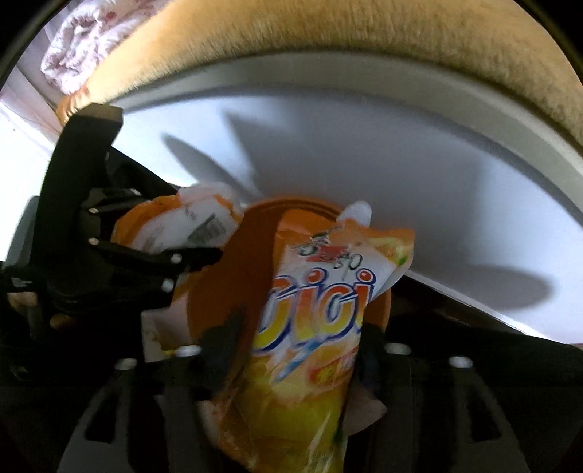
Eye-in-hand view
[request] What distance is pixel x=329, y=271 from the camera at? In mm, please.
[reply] Estimated at 107 millimeters.
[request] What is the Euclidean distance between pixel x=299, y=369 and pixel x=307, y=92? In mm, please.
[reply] Around 163 millimeters, point to point.
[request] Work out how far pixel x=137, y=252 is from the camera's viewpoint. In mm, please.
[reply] It's about 111 millimeters away.
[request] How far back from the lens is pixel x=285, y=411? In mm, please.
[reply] 74 millimeters or so.
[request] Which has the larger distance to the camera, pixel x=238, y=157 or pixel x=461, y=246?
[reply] Pixel x=238, y=157 is deeper.
